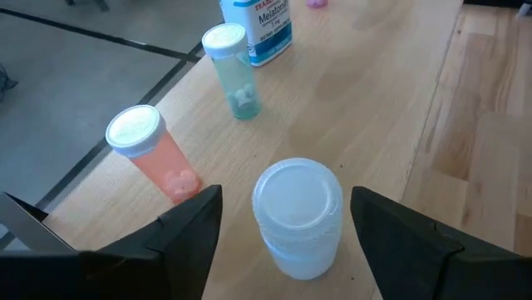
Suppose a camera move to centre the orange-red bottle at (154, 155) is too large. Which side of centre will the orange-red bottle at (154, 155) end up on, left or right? right
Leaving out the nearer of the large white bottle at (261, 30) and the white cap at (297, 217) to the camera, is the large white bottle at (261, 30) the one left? yes
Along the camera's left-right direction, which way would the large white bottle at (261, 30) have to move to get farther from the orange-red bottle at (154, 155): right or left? right
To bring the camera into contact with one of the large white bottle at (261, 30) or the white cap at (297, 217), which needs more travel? the large white bottle
